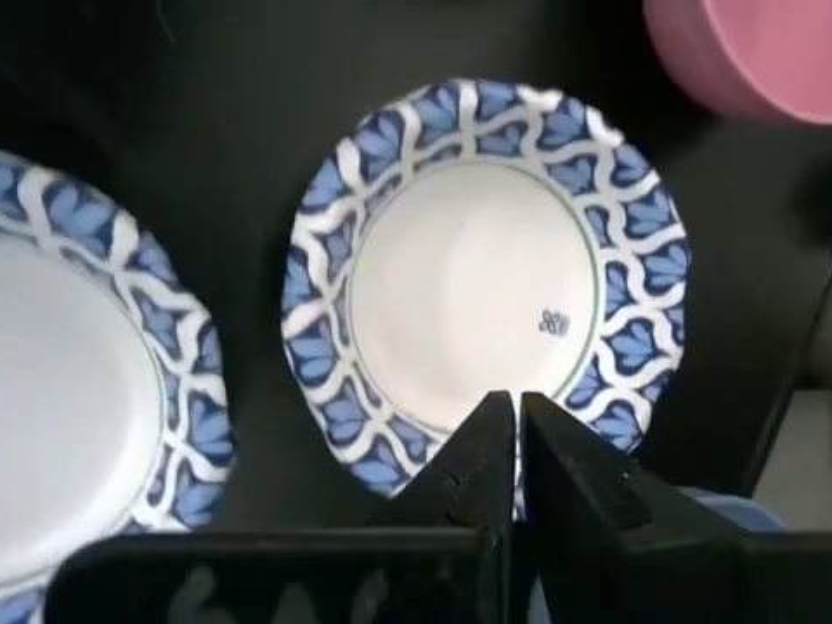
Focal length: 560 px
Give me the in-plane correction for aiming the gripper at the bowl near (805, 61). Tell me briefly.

Roughly 17.0 centimeters to the right and 8.3 centimeters up.

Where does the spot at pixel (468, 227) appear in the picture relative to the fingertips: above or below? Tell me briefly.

The spot at pixel (468, 227) appears above the fingertips in the picture.

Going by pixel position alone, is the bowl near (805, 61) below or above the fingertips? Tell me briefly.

In the image, the bowl near (805, 61) is above the fingertips.

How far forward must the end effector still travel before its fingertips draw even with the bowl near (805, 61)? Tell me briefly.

Around 23.0 centimeters forward.

